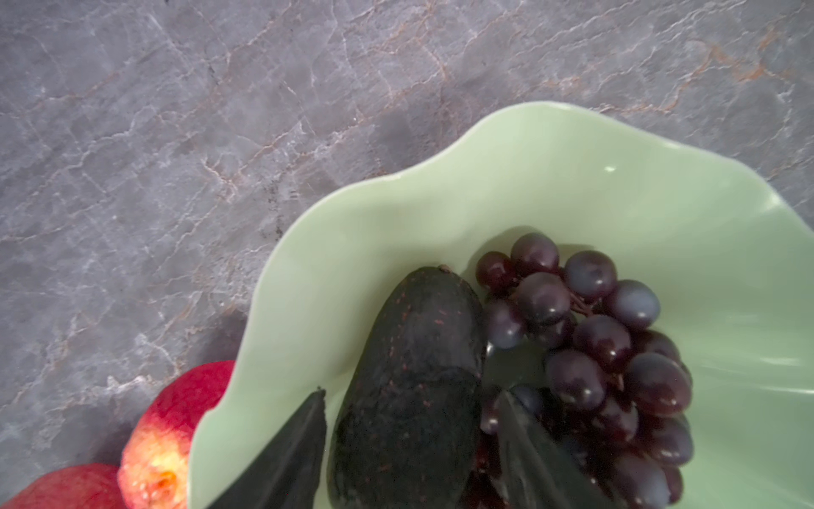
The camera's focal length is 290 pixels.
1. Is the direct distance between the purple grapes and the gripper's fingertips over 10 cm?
no
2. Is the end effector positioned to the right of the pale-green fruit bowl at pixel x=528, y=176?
no
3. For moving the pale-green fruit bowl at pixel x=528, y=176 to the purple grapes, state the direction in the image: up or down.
down
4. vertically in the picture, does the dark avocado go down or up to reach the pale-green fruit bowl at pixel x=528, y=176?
up
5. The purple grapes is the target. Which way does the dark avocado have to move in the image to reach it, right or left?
right
